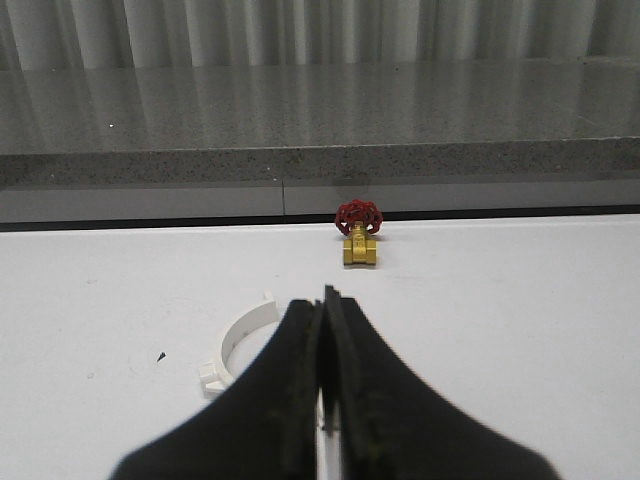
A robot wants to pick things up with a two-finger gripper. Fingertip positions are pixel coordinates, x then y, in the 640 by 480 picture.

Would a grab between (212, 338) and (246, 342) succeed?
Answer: Yes

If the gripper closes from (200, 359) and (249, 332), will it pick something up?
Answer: No

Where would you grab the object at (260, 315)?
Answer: [[214, 335], [247, 342]]

